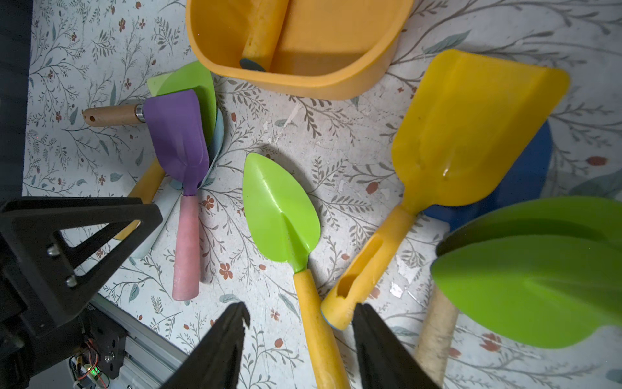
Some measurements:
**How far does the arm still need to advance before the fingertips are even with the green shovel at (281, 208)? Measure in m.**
0.120 m

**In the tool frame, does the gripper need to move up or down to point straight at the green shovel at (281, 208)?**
down

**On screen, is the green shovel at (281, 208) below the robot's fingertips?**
no

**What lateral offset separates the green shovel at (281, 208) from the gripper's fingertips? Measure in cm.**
left 2.1 cm

